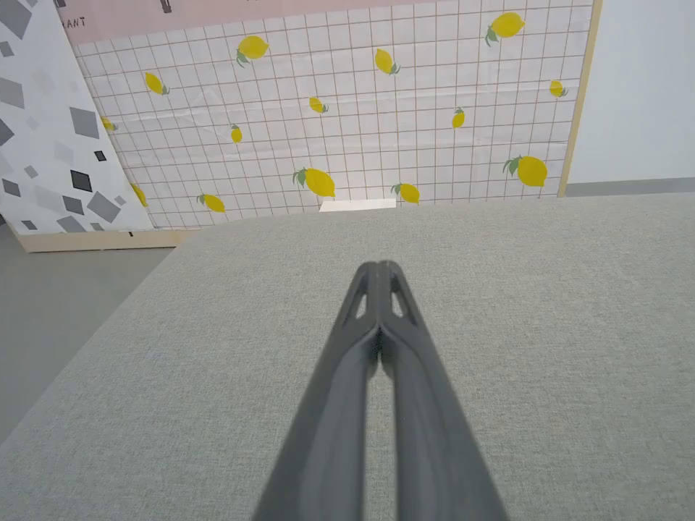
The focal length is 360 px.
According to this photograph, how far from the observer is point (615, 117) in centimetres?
97.1

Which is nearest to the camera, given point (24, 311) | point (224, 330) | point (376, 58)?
point (224, 330)

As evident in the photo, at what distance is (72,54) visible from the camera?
876 mm

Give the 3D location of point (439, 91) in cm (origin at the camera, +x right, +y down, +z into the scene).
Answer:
(22.6, -42.0, 84.6)

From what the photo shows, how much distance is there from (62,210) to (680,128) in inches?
78.09

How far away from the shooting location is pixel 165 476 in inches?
9.38

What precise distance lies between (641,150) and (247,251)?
1231 millimetres

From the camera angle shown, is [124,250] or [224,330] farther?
[124,250]

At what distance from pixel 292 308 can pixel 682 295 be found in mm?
347

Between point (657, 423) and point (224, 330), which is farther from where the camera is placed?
point (224, 330)

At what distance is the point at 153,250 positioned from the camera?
124.6 centimetres

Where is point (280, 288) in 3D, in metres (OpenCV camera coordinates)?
(-0.069, 0.028, 0.372)

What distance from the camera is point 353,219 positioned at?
0.488m

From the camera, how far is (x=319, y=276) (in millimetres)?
375

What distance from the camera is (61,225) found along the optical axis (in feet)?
4.044

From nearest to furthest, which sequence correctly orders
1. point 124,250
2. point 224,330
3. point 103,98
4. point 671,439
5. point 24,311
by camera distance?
1. point 671,439
2. point 224,330
3. point 103,98
4. point 24,311
5. point 124,250

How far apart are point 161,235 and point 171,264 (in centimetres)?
83.5

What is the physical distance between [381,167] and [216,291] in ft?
2.297

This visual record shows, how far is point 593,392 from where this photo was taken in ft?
0.757

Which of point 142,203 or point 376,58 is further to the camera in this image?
point 142,203

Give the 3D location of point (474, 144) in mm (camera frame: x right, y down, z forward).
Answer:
(338, -310, 911)

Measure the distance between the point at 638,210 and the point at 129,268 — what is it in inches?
52.03

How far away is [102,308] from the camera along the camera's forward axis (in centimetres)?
102.9
